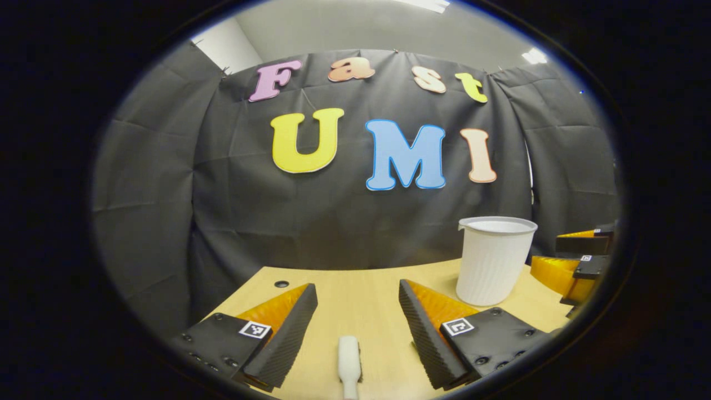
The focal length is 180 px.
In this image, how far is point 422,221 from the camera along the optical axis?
0.644 meters

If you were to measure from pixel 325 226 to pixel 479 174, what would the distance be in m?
0.663

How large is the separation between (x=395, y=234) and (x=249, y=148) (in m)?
0.683

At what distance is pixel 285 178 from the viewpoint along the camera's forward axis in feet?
1.980

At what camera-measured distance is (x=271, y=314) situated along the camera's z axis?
3.16 inches

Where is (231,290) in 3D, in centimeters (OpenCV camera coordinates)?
(-59.8, 48.4, 60.7)

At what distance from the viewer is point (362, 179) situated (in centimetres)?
61.8

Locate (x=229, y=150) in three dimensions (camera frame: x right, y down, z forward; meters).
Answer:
(-0.524, -0.246, 0.574)

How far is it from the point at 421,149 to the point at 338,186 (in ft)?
1.127

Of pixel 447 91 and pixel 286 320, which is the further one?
pixel 447 91

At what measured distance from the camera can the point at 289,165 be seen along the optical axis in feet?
1.940

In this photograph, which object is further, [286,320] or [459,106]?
[459,106]

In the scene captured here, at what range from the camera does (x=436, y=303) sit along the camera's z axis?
9.2 centimetres

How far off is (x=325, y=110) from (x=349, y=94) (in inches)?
4.98

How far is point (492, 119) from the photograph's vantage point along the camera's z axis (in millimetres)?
556

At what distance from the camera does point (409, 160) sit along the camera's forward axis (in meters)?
0.603
